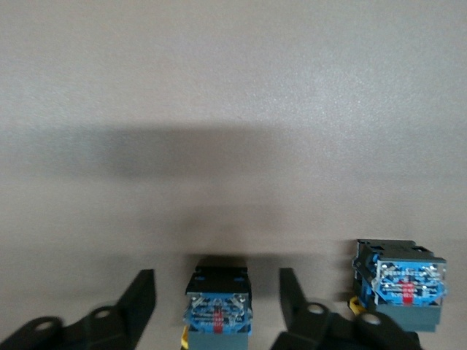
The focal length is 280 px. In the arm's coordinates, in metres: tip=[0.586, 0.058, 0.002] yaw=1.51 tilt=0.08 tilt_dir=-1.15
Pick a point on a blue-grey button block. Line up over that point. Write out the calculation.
Blue-grey button block: pixel (220, 310)
Going straight down, the gripper lands at: (216, 278)
Offset right in the image ≈ 0.004 m
Offset up in the image ≈ -0.006 m
Image right, in the arm's axes = (cos(yaw), sin(yaw)) = (cos(1.51), sin(1.51)) = (0.061, 0.998)
Image up, in the arm's axes = (-sin(yaw), cos(yaw)) = (-0.998, 0.061)
Move = offset right · image right + offset up · image up = 0.004 · (0.061, 0.998) + (-0.006) · (-0.998, 0.061) = (0.006, 0.004) m
New position = tip + move = (0.586, 0.058) + (0.006, 0.004) = (0.592, 0.062) m
Length of the move = √(0.006² + 0.004²) = 0.007 m
Already lined up (within 0.02 m)? 0.007 < 0.02, so yes
